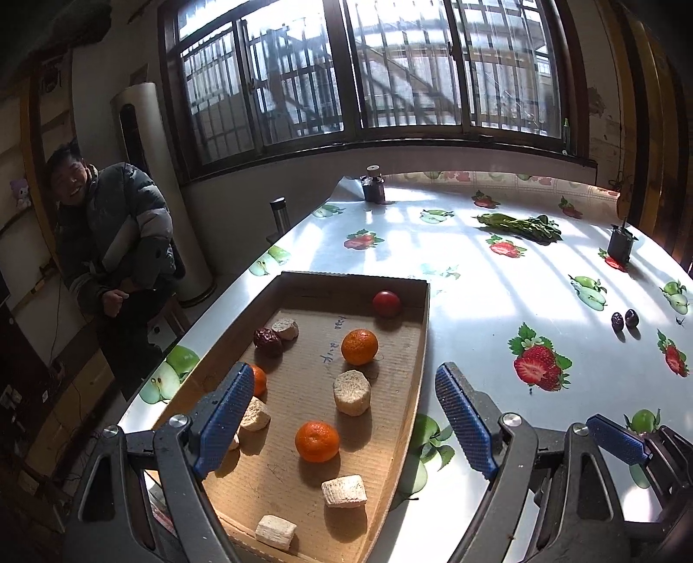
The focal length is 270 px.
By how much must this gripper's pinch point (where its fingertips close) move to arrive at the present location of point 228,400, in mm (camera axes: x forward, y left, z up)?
(-44, 43, -5)

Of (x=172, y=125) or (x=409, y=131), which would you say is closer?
(x=409, y=131)

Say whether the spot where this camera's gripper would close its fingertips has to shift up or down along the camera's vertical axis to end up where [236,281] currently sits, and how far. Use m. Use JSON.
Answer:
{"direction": "up", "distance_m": 0.051}

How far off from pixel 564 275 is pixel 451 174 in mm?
448

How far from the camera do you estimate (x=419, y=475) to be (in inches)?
6.28

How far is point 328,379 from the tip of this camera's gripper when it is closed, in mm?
126

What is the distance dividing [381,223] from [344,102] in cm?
112.3

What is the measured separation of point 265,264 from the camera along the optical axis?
1.408 feet

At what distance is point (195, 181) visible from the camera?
5.244 ft

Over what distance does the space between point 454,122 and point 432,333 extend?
1.35m

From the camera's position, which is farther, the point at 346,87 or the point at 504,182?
the point at 346,87

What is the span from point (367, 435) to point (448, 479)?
7.6cm

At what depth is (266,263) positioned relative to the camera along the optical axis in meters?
0.43

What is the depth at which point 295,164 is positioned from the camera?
4.459ft

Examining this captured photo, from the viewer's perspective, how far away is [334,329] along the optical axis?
304 mm

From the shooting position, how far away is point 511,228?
0.46m

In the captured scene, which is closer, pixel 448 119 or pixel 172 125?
pixel 448 119

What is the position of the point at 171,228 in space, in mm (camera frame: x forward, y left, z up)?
(817, 647, 236)

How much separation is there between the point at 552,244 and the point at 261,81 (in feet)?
5.71

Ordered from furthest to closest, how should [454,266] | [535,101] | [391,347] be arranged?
[535,101] → [454,266] → [391,347]

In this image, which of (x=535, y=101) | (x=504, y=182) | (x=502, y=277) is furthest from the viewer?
(x=535, y=101)

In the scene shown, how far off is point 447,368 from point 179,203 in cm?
199.7

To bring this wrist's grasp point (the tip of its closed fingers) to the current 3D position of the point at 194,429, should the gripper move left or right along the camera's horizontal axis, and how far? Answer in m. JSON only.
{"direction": "left", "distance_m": 0.047}

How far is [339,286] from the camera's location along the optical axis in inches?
13.23

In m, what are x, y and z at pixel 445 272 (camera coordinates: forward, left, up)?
(0.370, -0.146, 0.029)

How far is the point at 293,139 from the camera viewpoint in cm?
141.7

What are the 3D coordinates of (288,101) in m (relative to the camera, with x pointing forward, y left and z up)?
(1.281, 0.342, 1.149)
